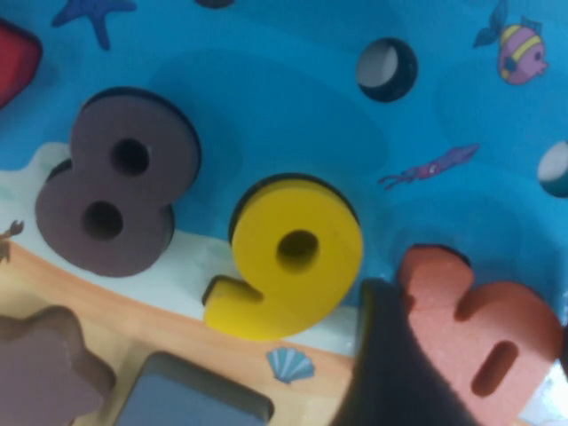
range to point column 377, row 282 = 116 mm
point column 63, row 374 distance from lens = 120 mm
measured depth of point column 253, row 317 = 116 mm
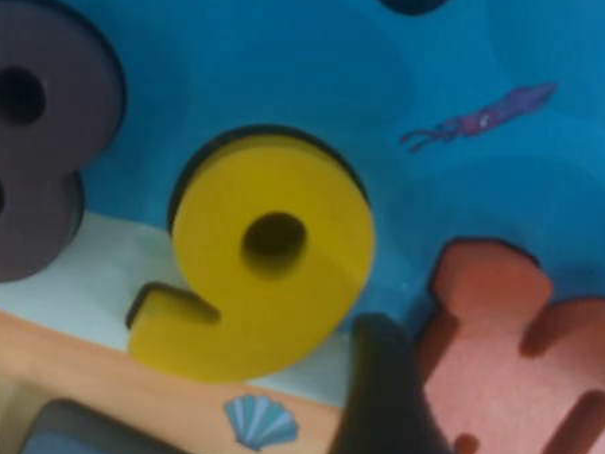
range to point column 10, row 109 = 104 mm
point column 131, row 23 distance from lens = 106 mm
measured depth of point column 275, row 301 = 112 mm
